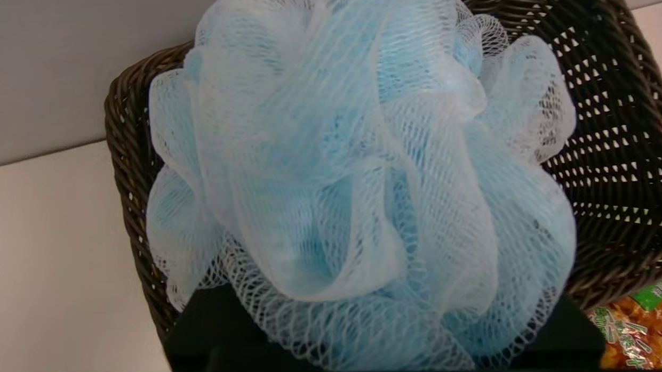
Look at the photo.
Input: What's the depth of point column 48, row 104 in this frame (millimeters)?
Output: 220 millimeters
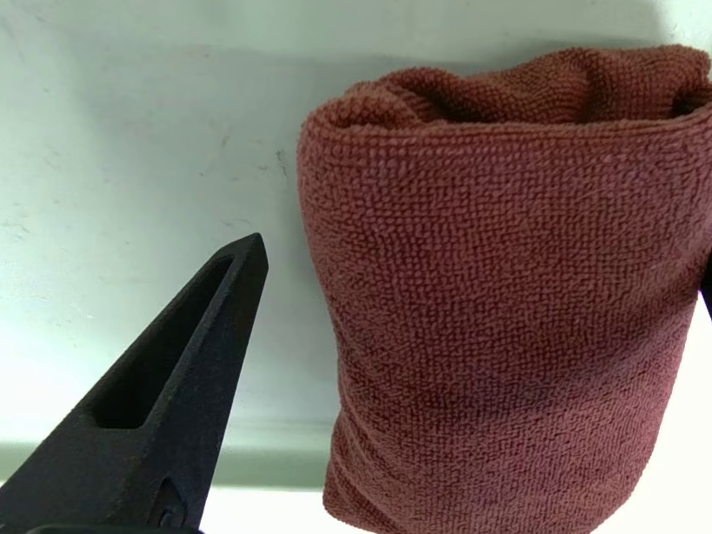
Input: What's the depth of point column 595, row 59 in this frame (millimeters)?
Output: 107 millimeters
